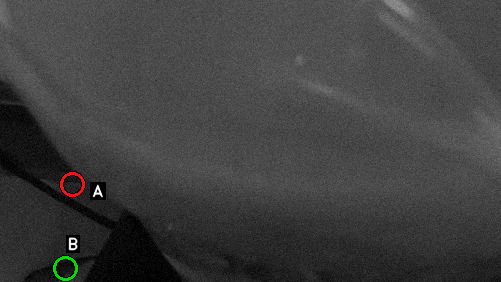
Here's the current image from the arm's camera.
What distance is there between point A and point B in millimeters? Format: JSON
{"result_mm": 278}
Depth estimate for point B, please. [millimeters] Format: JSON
{"result_mm": 950}
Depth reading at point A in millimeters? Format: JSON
{"result_mm": 1166}
